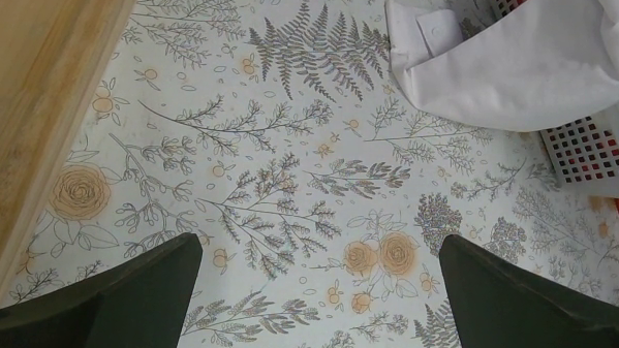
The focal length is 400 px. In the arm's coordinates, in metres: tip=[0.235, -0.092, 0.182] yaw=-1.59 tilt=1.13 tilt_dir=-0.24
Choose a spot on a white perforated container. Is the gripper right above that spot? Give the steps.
White perforated container: pixel (589, 150)
Where the gripper would land: (227, 260)
Gap right in the image ~ 0.362 m
Gap up in the image ~ 0.119 m
Image right, in the arm's axes = (cos(yaw), sin(yaw)) = (cos(-1.59), sin(-1.59)) = (-0.019, -1.000)
Image up, in the arm's axes = (-sin(yaw), cos(yaw)) = (1.000, -0.019)
Move = gap right * image right + gap up * image up = 0.362 * (-0.019, -1.000) + 0.119 * (1.000, -0.019) = (0.112, -0.364) m
Goal = tip + move = (0.235, -0.092) + (0.112, -0.364) = (0.347, -0.456) m
Distance to move = sqrt(0.112**2 + (-0.364)**2) = 0.381 m
Lined up (within 0.02 m)? 0.381 >= 0.02, so no
